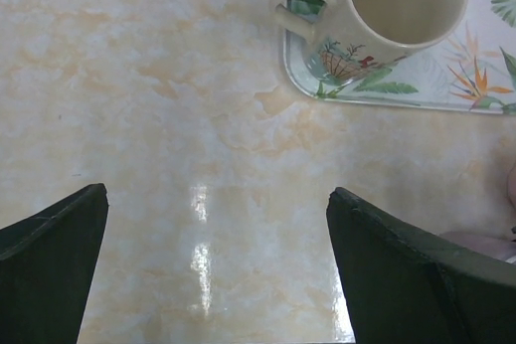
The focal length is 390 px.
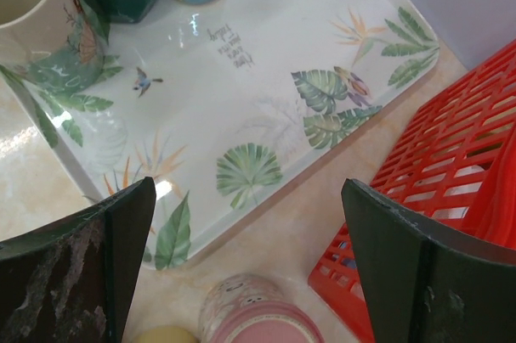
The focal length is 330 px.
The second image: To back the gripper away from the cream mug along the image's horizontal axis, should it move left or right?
right
